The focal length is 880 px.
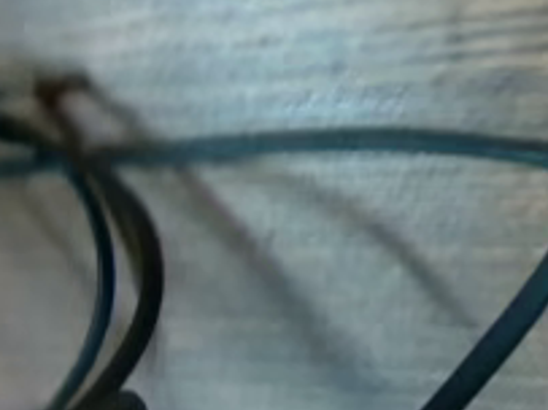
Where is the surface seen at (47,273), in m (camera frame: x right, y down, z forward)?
(-0.049, 0.015, 0.211)

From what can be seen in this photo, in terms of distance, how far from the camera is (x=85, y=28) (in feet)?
0.631

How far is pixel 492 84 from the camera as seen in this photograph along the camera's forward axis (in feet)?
0.485

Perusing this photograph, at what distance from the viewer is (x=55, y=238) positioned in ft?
0.682

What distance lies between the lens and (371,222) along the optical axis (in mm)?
166

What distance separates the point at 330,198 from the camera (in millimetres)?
169

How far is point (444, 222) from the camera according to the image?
15.8 cm

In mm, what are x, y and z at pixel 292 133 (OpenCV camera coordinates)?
(4, -14, 171)

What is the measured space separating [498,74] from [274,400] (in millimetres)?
82

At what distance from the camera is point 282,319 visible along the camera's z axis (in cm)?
18.0

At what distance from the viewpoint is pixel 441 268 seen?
16.0 centimetres

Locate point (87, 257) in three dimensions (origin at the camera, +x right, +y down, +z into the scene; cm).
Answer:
(-3.9, 1.1, 20.4)

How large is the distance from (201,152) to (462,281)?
60 millimetres

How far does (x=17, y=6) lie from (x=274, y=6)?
6.4 cm

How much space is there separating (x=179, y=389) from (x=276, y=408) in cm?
2.4

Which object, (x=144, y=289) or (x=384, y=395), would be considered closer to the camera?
(x=384, y=395)

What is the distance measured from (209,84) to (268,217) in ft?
0.095

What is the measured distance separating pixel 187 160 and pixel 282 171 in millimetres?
22

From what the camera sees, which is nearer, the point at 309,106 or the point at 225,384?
the point at 309,106

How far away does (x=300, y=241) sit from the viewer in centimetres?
17.4
